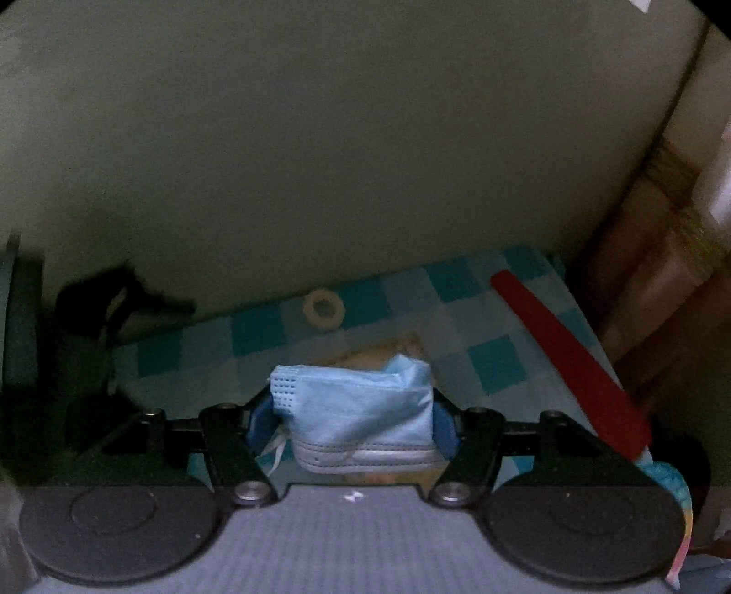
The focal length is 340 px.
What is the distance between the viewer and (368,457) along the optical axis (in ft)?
0.41

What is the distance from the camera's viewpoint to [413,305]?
1.239 ft

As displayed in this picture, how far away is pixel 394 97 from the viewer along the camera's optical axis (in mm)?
209

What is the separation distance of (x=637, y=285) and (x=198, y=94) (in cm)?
51.6

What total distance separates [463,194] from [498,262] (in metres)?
0.14

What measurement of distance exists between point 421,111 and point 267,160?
12.2 centimetres

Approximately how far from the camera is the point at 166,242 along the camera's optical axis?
25.5cm

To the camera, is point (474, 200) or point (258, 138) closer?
point (258, 138)

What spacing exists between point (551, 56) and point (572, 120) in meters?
0.09

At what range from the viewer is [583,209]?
0.40m

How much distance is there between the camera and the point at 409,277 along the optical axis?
0.40 meters

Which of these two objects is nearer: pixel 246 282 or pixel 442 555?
pixel 442 555

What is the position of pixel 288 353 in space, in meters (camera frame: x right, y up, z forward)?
(-0.066, -0.041, 0.342)

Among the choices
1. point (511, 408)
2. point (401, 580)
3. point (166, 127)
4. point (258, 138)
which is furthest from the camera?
point (511, 408)

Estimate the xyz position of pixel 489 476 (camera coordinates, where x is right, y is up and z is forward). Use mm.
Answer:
(29, -35, 62)

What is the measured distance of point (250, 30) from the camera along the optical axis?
0.461ft

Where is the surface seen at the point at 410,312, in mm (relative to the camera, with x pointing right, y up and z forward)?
(62, 0, 373)

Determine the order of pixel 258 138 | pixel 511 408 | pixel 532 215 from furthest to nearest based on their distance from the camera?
pixel 532 215 → pixel 511 408 → pixel 258 138

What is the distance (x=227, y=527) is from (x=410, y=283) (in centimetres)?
36.6

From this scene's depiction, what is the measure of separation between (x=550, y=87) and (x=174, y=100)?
30.5cm

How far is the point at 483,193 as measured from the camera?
324mm

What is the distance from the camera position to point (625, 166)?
33.5 centimetres

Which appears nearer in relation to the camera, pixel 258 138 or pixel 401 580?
pixel 401 580
